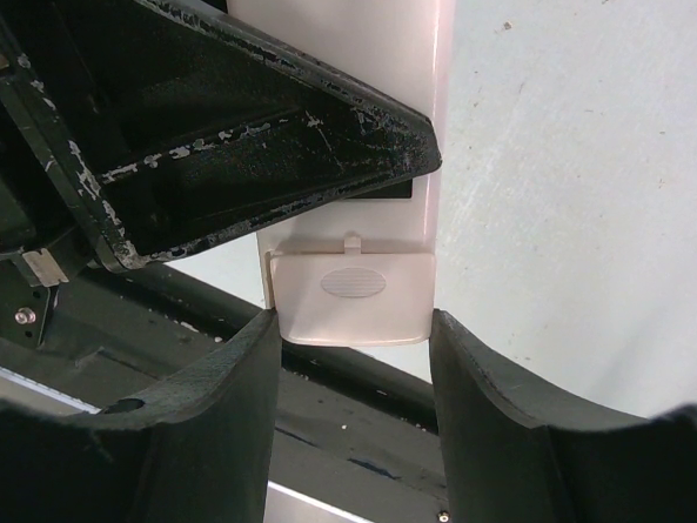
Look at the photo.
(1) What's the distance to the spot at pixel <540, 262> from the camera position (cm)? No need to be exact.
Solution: The spot at pixel <540, 262> sits about 32 centimetres away.
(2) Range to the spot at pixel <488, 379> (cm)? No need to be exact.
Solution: Roughly 9 centimetres.
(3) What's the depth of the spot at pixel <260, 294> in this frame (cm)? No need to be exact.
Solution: The spot at pixel <260, 294> sits about 36 centimetres away.
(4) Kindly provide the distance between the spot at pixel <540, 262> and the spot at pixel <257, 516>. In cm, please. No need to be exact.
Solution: ~28 centimetres
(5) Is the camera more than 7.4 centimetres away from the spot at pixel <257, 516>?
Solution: Yep.
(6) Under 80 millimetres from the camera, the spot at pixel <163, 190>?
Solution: Nope.
